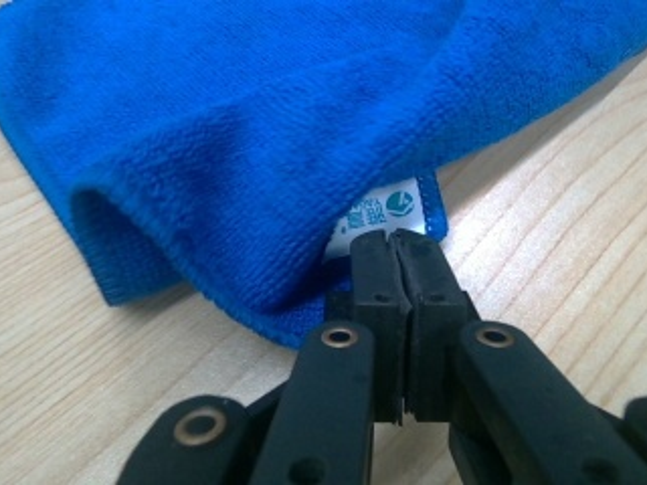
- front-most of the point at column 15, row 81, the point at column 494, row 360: point at column 494, row 360
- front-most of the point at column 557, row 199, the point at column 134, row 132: point at column 557, row 199
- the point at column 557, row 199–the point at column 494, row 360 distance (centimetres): 8
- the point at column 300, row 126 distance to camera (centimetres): 12
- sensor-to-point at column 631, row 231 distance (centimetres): 12
